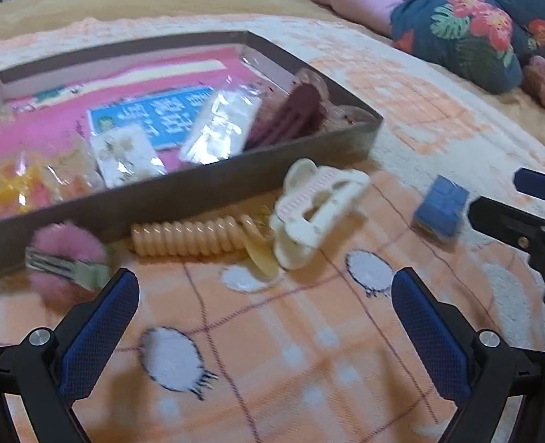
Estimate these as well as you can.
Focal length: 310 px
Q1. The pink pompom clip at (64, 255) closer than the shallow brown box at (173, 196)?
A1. Yep

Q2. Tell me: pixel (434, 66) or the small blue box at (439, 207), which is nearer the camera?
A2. Pretty sure it's the small blue box at (439, 207).

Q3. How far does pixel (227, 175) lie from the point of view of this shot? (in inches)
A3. Its depth is about 6.5 in.

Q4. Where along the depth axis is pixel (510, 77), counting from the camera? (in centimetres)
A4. Close to 48.1 cm.

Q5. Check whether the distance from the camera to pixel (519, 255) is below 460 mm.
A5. Yep

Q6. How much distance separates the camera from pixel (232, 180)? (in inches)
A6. Roughly 6.8 in from the viewpoint.

